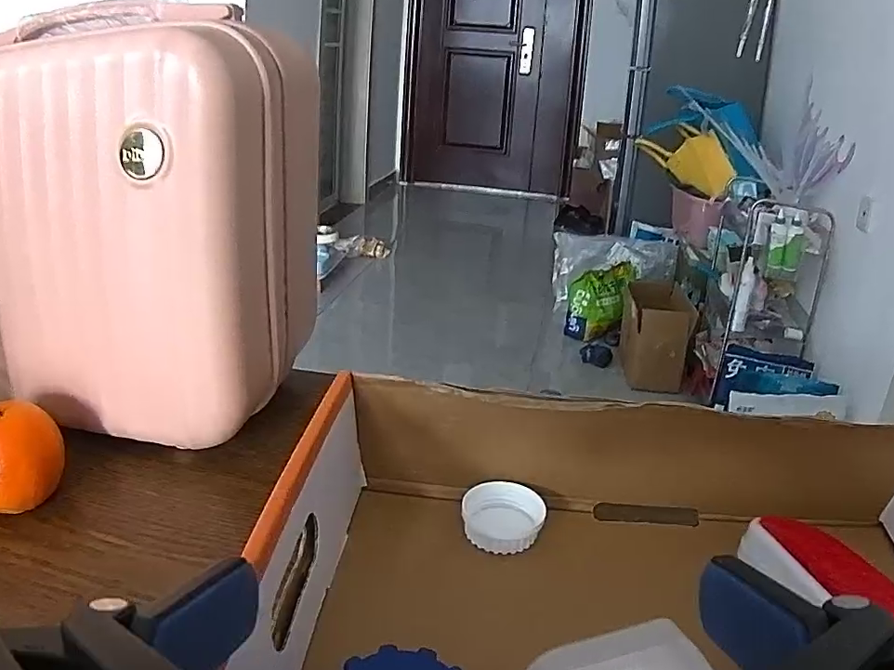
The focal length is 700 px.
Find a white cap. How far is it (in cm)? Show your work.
Position in the image: (504, 517)
Edge pixels: (461, 518), (545, 518)
Size in the image = 545 - 461 = 84 px
True size: about 4.1 cm
Distance = focal length * true size / size in the image = 700 * 4.1 / 84 = 34.2 cm
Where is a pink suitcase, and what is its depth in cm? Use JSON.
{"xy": [95, 219], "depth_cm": 30.2}
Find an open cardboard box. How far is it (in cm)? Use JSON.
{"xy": [634, 442], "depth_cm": 34.4}
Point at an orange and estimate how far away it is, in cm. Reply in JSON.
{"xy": [11, 456], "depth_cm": 29.4}
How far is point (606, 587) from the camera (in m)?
0.316
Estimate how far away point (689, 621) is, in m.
0.299
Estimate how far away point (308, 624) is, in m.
0.266
